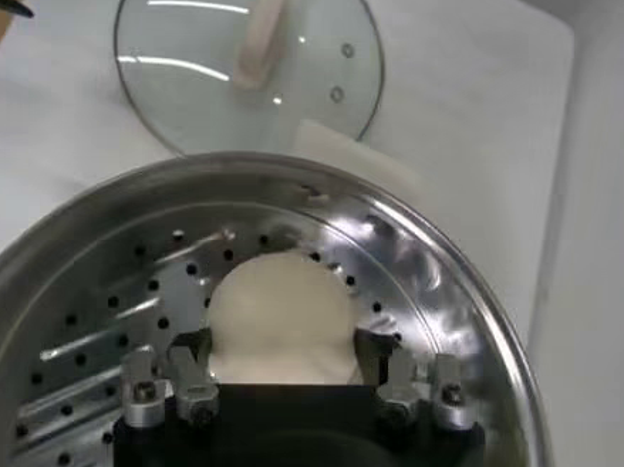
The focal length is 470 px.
Of the two, the baozi located at column 277, row 315 and point column 152, row 81, the farther is point column 152, row 81.
Measured from the camera, point column 212, row 66 is four hundred fifty-five millimetres away.
Point column 573, row 274 is at a depth of four hundred ninety-four millimetres.
Between point column 286, row 392 and point column 108, row 284, the object deeper in the scene is point column 108, row 284.
Point column 91, row 206 has a depth from the camera of two hundred forty-five millimetres.
The distance between the lens and point column 393, row 73 is five hundred seventeen millimetres.
